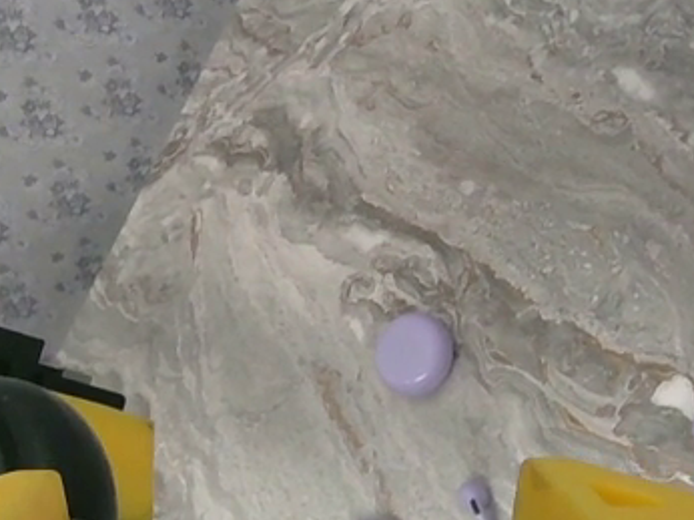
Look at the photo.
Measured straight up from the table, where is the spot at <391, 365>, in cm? 1.8
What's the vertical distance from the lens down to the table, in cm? 39.2
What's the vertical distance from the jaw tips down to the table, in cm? 31.8
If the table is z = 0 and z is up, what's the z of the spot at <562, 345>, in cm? 0.0
